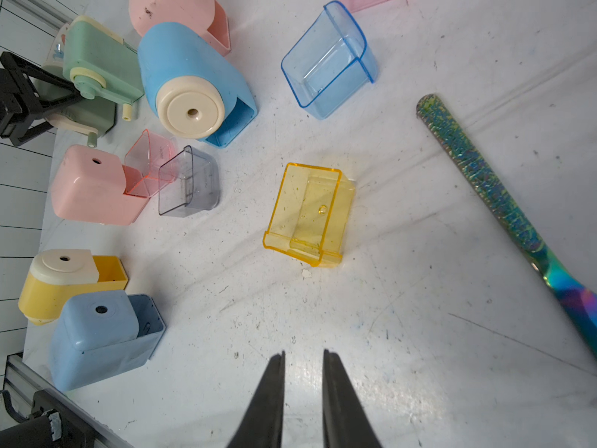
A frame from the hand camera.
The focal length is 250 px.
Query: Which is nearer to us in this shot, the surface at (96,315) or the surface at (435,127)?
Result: The surface at (435,127)
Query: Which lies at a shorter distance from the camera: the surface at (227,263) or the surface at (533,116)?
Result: The surface at (533,116)
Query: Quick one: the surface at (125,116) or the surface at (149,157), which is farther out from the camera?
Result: The surface at (125,116)
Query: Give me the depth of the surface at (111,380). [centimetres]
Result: 32.0 centimetres
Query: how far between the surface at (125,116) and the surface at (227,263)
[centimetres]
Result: 26.7 centimetres
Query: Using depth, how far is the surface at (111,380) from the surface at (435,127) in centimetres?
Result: 43.3 centimetres
